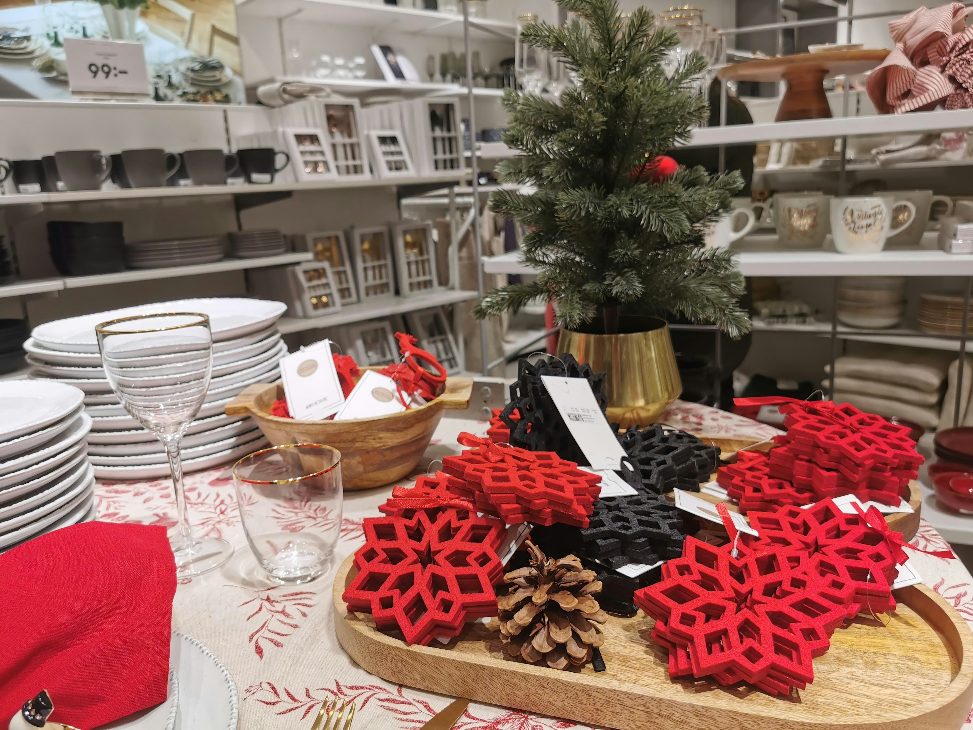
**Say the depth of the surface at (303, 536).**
Roughly 83.0 cm.

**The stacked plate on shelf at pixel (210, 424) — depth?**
Estimated at 107.7 cm.

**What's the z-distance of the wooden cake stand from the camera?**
About 143.4 cm from the camera.

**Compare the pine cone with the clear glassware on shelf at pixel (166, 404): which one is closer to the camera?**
The pine cone is in front.

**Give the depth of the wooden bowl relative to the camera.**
It's roughly 95.0 cm from the lens.

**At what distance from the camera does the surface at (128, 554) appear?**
71.8 cm, roughly.

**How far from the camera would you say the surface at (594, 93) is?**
About 99.6 cm.

